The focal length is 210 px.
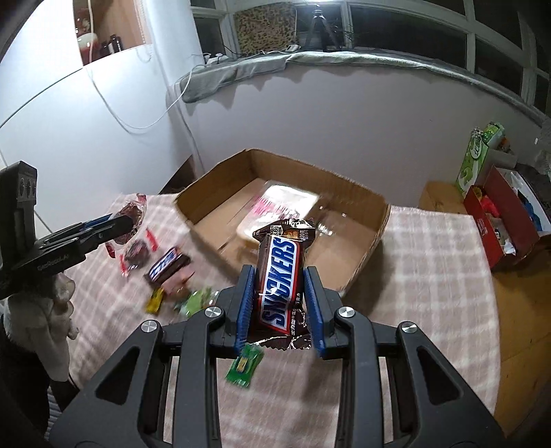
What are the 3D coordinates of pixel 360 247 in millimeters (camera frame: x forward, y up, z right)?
(255, -38, 107)

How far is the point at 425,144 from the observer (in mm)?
573

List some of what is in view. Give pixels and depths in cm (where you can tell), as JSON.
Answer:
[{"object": "green candy", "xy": [243, 369], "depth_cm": 17.4}, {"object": "pale wrapped packet", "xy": [276, 207], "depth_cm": 27.5}, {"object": "red-ended cake packet", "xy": [138, 255], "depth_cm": 28.5}, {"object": "checked cloth", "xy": [430, 276], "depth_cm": 21.0}, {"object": "red box", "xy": [499, 221]}, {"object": "green carton", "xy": [475, 162]}]

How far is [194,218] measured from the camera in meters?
0.33

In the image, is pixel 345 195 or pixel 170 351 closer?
pixel 170 351

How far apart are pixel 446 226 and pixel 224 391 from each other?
1.214 feet

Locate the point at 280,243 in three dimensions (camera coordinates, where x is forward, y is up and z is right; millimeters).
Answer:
(124, -15, 2)

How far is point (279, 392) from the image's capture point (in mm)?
157

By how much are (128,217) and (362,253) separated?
269 mm

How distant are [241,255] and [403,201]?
767mm

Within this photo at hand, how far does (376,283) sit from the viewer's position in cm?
22.4

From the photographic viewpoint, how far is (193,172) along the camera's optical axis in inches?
35.46

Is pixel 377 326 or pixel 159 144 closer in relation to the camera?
pixel 377 326

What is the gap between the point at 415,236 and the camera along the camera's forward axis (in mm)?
255

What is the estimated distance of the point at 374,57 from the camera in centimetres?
43.4

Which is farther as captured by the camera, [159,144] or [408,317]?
[159,144]

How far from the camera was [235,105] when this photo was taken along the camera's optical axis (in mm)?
650

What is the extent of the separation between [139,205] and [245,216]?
134mm
